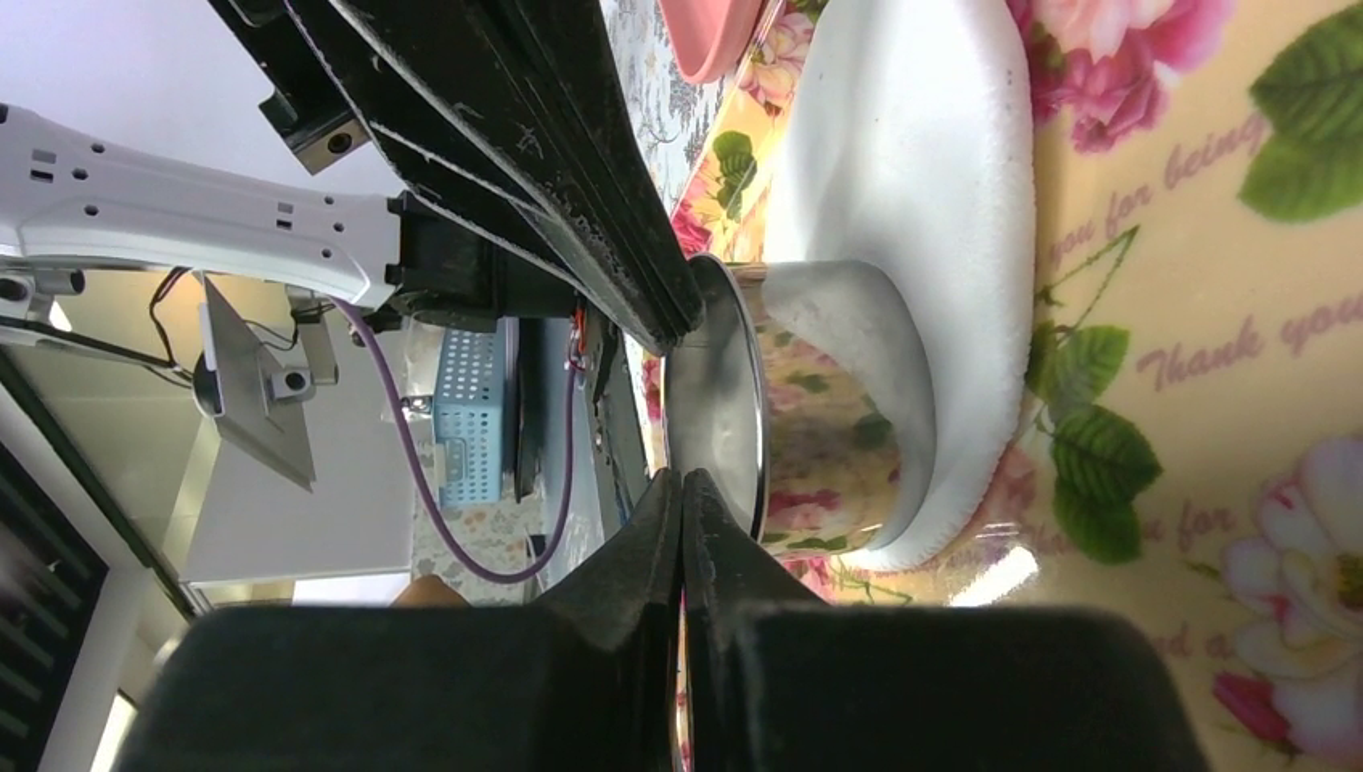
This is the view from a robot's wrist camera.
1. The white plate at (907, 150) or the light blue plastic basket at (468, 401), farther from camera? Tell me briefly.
The light blue plastic basket lies farther out.
